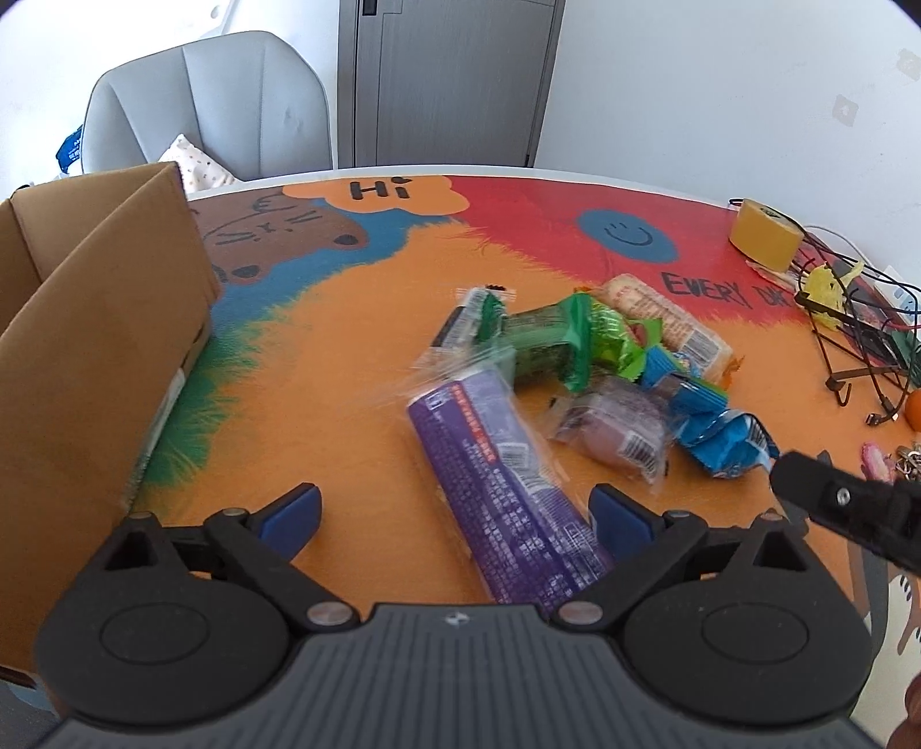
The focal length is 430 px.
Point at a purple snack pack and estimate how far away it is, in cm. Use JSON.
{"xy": [532, 544], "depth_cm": 12.5}
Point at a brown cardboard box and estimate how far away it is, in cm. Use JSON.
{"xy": [110, 287], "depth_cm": 11.0}
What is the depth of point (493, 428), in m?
0.148
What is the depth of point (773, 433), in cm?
20.3
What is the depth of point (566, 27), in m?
1.212
